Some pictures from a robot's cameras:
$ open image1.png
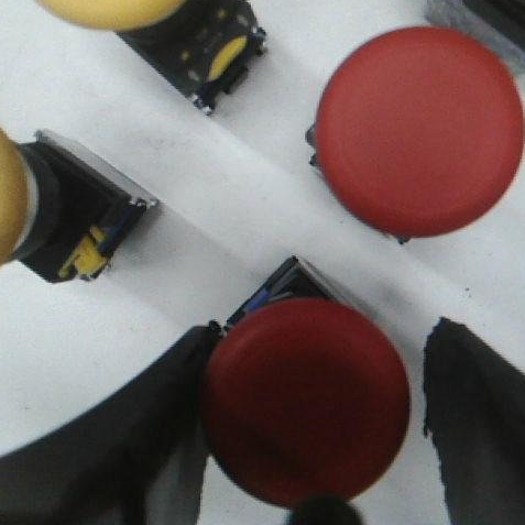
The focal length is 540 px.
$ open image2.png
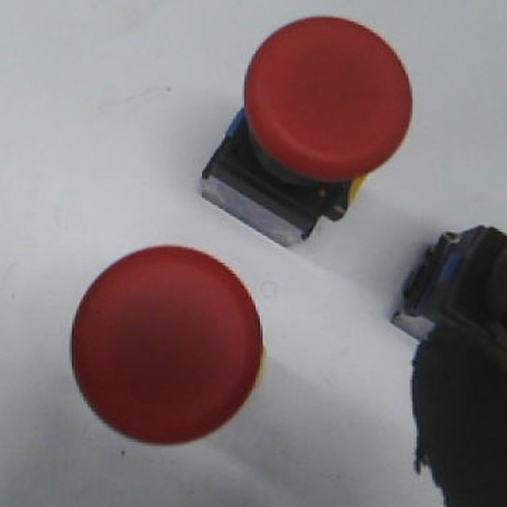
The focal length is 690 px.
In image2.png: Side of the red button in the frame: left.
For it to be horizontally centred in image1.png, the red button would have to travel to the left.
